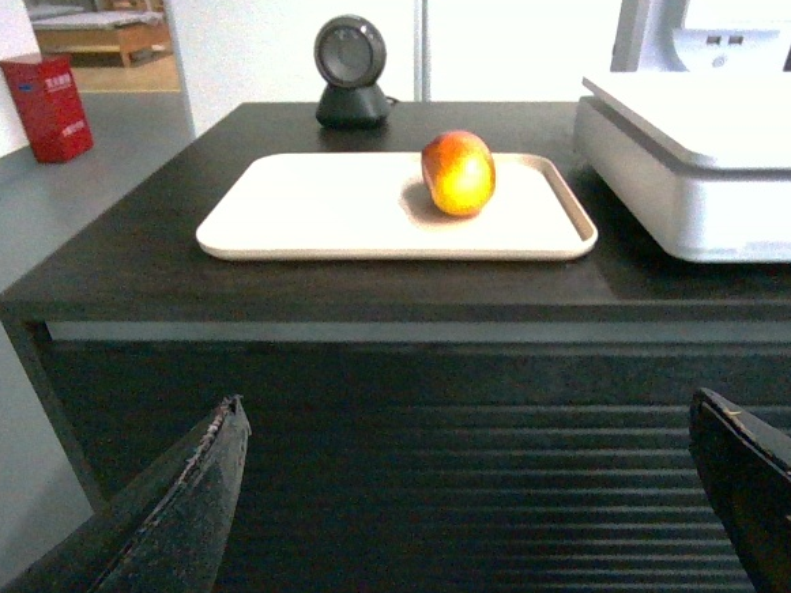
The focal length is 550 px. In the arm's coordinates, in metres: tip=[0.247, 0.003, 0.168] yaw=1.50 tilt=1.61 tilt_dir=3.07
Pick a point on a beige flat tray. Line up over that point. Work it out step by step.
Beige flat tray: pixel (323, 212)
Going straight down, the gripper lands: below the image
Error right in the image ≈ -0.088 m
Error up in the image ≈ 0.377 m
Image right, in the arm's axes = (cos(yaw), sin(yaw)) = (cos(1.50), sin(1.50)) = (0.071, 0.997)
Image up, in the arm's axes = (-sin(yaw), cos(yaw)) = (-0.997, 0.071)
Move = error right · image right + error up · image up = -0.088 · (0.071, 0.997) + 0.377 · (-0.997, 0.071) = (-0.382, -0.061) m
Target = tip + move = (0.247, 0.003) + (-0.382, -0.061) = (-0.135, -0.058) m
Length of the move = √((-0.382)² + (-0.061)²) = 0.387 m
Lined up to begin with (within 0.02 m)? 0.387 ≥ 0.02, so no
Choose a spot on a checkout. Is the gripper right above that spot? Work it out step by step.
Checkout: pixel (377, 294)
Going straight down, the gripper lands: below the image
Error right in the image ≈ -0.032 m
Error up in the image ≈ 0.242 m
Image right, in the arm's axes = (cos(yaw), sin(yaw)) = (cos(1.50), sin(1.50)) = (0.071, 0.997)
Image up, in the arm's axes = (-sin(yaw), cos(yaw)) = (-0.997, 0.071)
Move = error right · image right + error up · image up = -0.032 · (0.071, 0.997) + 0.242 · (-0.997, 0.071) = (-0.244, -0.015) m
Target = tip + move = (0.247, 0.003) + (-0.244, -0.015) = (0.003, -0.012) m
Length of the move = √((-0.244)² + (-0.015)²) = 0.244 m
Lined up (within 0.02 m)? 0.244 ≥ 0.02, so no
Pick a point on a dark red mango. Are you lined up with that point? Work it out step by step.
Dark red mango: pixel (458, 174)
Going straight down, the gripper lands: below the image
Error right in the image ≈ 0.026 m
Error up in the image ≈ 0.353 m
Image right, in the arm's axes = (cos(yaw), sin(yaw)) = (cos(1.50), sin(1.50)) = (0.071, 0.997)
Image up, in the arm's axes = (-sin(yaw), cos(yaw)) = (-0.997, 0.071)
Move = error right · image right + error up · image up = 0.026 · (0.071, 0.997) + 0.353 · (-0.997, 0.071) = (-0.350, 0.051) m
Target = tip + move = (0.247, 0.003) + (-0.350, 0.051) = (-0.103, 0.054) m
Length of the move = √((-0.350)² + 0.051²) = 0.354 m
Lined up (within 0.02 m)? 0.354 ≥ 0.02, so no
